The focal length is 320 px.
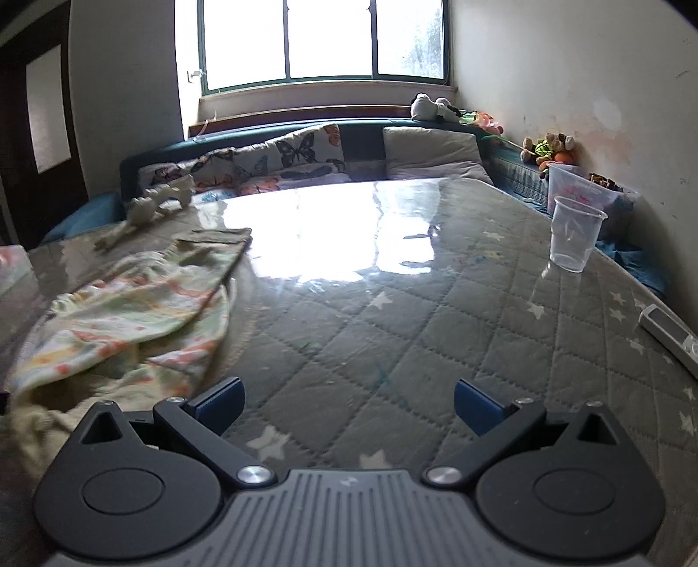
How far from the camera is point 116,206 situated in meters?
1.402

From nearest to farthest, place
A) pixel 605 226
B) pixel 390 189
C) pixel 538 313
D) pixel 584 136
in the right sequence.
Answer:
pixel 538 313, pixel 390 189, pixel 605 226, pixel 584 136

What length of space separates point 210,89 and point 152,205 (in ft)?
7.381

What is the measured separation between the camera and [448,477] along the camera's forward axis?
0.178 ft

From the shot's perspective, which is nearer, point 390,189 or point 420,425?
point 420,425

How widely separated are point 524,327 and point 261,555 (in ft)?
0.838

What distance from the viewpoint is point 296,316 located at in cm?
26.2

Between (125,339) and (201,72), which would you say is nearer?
(125,339)

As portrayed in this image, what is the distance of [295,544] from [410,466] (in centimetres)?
12.9

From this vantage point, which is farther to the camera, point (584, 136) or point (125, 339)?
point (584, 136)

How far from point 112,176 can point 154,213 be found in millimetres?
1656

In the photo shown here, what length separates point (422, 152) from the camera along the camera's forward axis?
1.670 metres

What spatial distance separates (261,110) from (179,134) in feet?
2.334

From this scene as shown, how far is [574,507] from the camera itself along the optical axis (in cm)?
3.8

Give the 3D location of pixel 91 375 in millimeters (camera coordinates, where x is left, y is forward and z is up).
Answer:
(201, 188, -58)

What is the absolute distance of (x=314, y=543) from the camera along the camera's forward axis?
0.039 metres

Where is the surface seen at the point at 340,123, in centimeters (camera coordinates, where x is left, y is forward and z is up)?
(4.6, 162.0, 99.8)

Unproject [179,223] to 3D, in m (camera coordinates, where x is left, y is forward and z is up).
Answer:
(0.280, 0.473, 0.130)

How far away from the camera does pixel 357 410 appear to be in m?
0.184

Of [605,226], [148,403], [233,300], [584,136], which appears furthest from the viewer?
[584,136]

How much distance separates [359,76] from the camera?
2.178m

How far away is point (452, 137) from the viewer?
1.673 metres

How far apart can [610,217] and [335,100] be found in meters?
2.014
